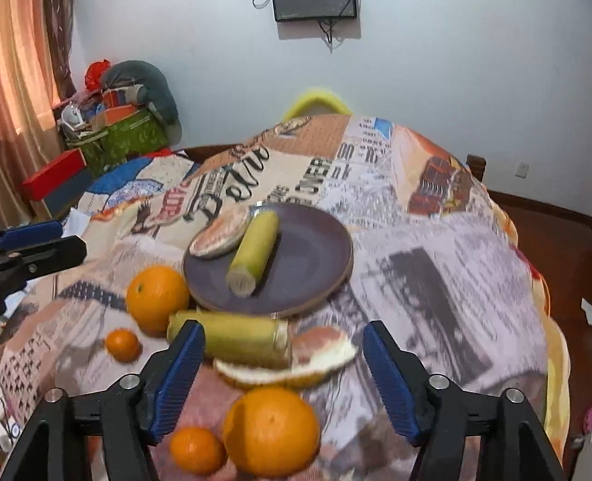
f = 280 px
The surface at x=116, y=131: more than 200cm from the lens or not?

no

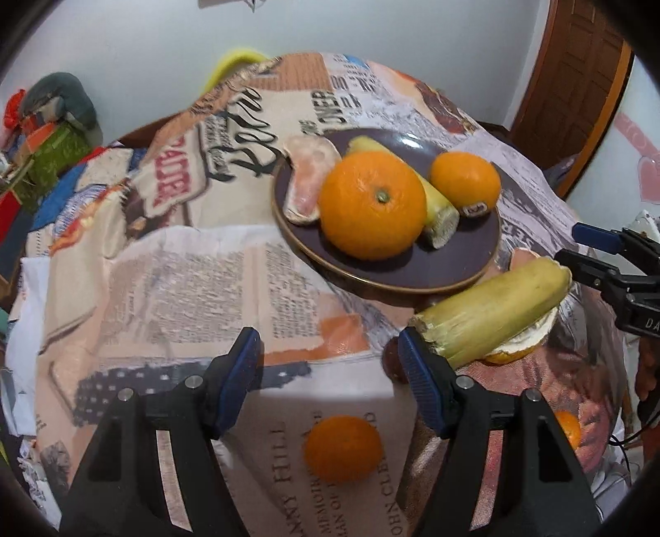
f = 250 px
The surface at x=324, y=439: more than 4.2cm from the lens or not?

yes

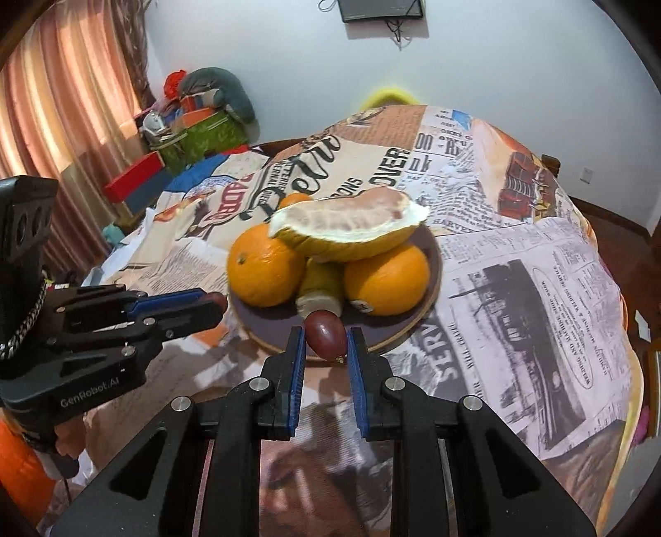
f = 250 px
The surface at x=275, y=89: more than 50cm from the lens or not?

yes

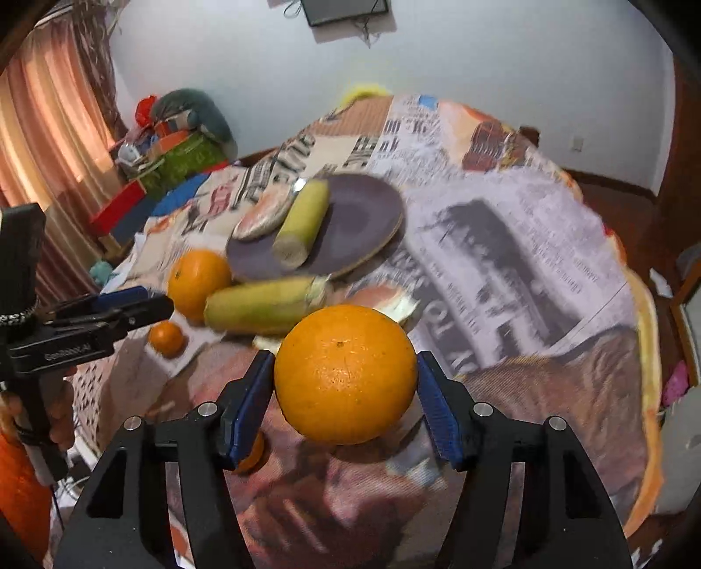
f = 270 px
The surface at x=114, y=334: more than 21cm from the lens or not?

no

